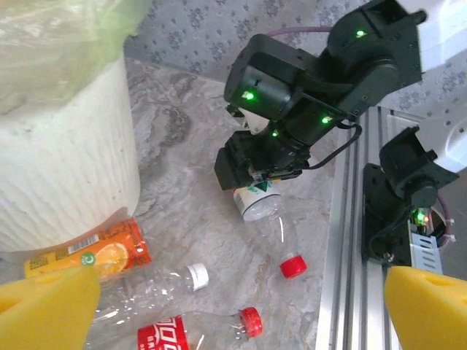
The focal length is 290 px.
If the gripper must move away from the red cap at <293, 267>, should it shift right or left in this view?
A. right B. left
B
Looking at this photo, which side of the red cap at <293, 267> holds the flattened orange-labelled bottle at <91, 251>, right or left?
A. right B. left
B
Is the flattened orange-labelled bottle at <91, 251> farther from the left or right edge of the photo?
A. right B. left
A
